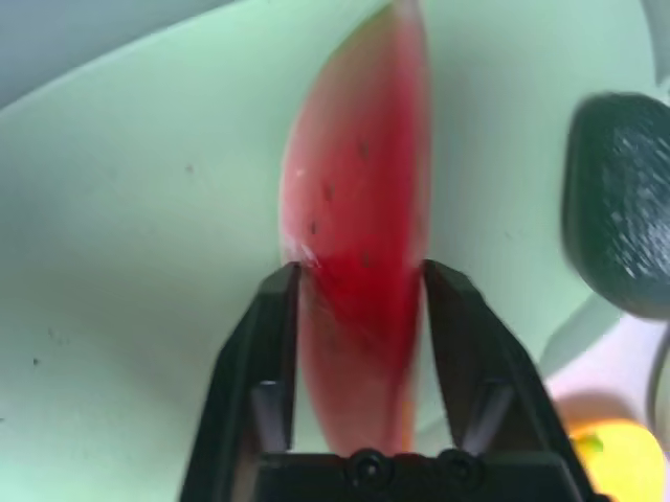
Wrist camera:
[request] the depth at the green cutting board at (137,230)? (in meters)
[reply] About 0.121 meters
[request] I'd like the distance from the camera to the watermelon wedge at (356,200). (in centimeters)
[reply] About 11.3 centimeters
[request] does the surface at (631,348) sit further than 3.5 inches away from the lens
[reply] Yes
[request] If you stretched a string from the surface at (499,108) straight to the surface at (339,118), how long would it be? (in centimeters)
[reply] About 7.1 centimeters
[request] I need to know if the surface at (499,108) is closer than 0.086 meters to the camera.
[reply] No
